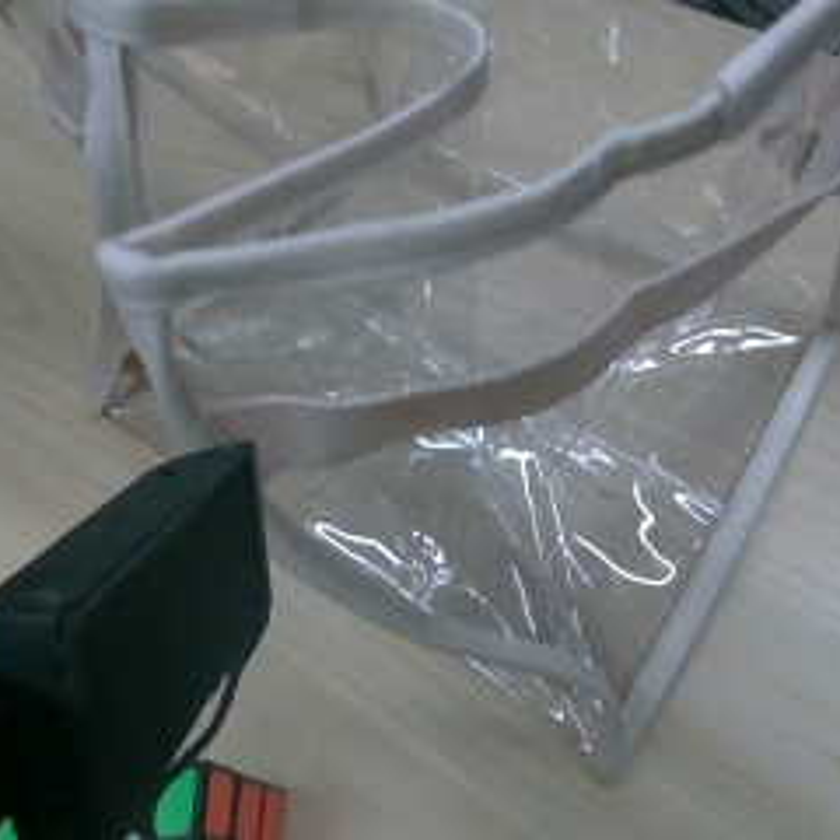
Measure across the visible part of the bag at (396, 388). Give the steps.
True span ~ 30.0 cm
Edge pixels: (89, 388), (817, 388)
Span in the image = 817 - 89 = 728 px
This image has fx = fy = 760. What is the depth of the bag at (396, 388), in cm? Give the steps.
Distance from the camera = focal length * true span / span in the image = 760 * 30.0 / 728 = 31.3 cm
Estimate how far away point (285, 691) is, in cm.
25.1
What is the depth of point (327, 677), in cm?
25.3
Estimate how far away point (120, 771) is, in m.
0.06
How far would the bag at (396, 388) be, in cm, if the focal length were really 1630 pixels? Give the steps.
Distance from the camera = focal length * true span / span in the image = 1630 * 30.0 / 728 = 67.2 cm
